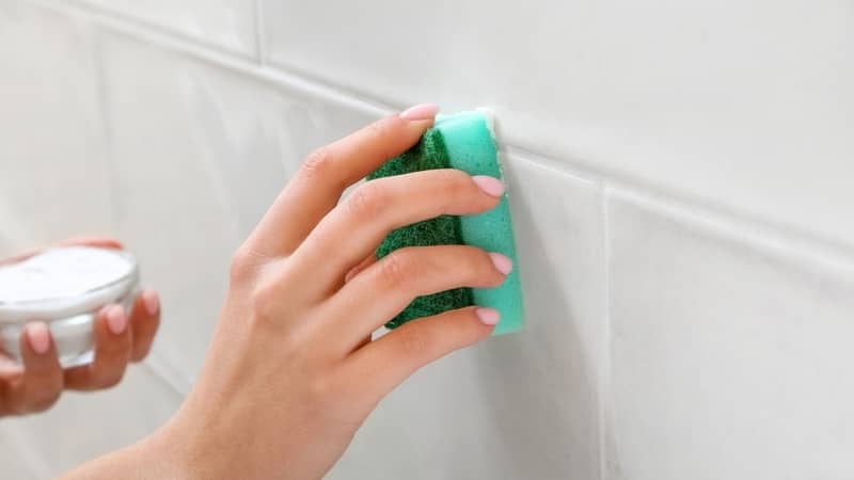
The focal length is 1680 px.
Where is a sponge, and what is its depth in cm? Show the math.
Pixel: (464, 229)
Opposite edges: (445, 116), (494, 334)
Apparent size = sqrt((494 - 445)^2 + (334 - 116)^2) = 223 px
True size: about 8.3 cm
Distance = focal length * true size / apparent size = 1680 * 8.3 / 223 = 62.5 cm
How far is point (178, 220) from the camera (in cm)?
86.8
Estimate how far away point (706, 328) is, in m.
0.571
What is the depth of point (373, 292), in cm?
60.8
